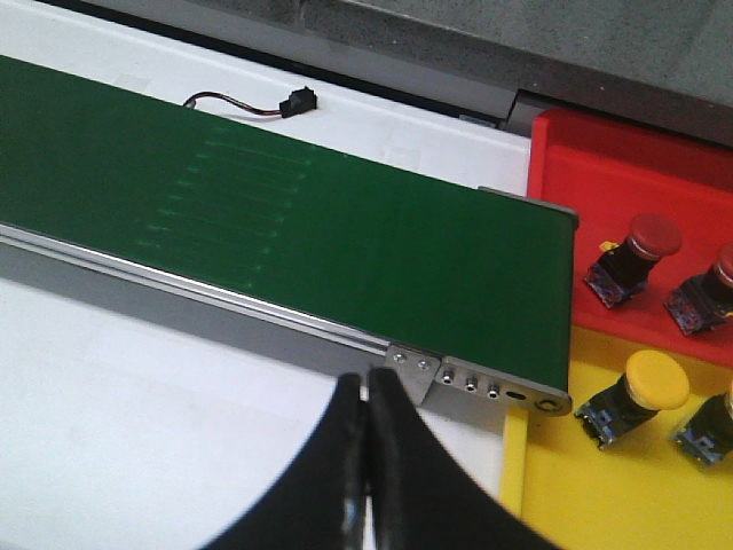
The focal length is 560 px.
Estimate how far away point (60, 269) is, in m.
0.427
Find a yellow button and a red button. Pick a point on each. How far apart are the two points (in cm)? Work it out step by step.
Yellow button: pixel (657, 380), depth ≈ 34.0 cm
Red button: pixel (655, 234), depth ≈ 41.0 cm
Offset across the image ≈ 9.7 cm
Depth offset = 41.0 − 34.0 = 7.0 cm
Total distance = √(offset across the image² + depth offset²) = √(9.7² + 7.0²) = 12.0 cm
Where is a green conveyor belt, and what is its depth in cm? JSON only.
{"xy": [424, 262], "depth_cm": 38.2}
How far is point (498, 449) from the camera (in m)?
0.381
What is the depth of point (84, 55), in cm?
58.0
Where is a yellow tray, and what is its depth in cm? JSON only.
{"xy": [632, 495], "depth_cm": 37.1}
